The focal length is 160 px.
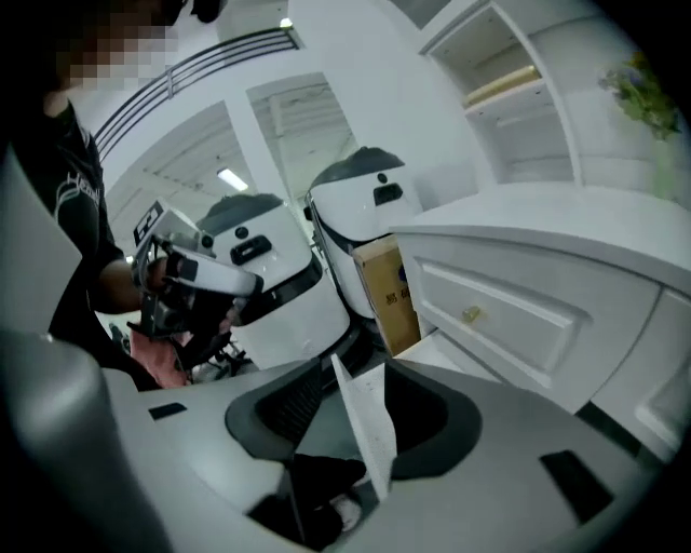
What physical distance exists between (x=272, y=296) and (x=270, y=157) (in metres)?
1.29

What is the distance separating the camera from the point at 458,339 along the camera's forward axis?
280mm

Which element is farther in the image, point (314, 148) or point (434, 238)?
point (314, 148)

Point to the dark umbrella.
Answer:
(319,484)

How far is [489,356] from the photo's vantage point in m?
0.21

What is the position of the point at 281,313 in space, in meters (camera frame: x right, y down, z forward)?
(-0.277, 0.157, 0.649)

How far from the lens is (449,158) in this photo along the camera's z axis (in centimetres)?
65.3

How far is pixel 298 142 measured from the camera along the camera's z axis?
2.65 metres

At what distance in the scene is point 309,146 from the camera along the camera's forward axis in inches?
115.93

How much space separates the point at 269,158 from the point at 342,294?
4.347 feet

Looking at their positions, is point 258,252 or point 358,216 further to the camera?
point 358,216

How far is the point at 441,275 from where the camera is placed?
0.881 ft

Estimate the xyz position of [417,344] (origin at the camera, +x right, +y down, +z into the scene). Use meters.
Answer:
(0.212, 0.204, 0.449)

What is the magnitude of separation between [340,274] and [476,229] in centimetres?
79.7

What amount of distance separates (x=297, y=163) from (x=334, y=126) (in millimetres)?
1384

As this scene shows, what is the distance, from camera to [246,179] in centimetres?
308.3

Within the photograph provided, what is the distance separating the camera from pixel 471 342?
245 mm
